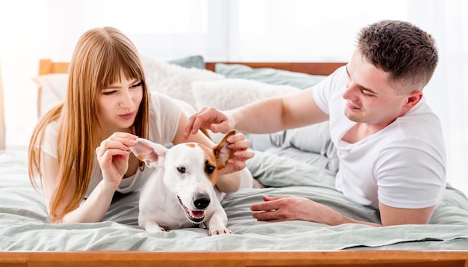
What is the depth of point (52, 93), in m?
2.94
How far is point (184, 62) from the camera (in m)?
3.27
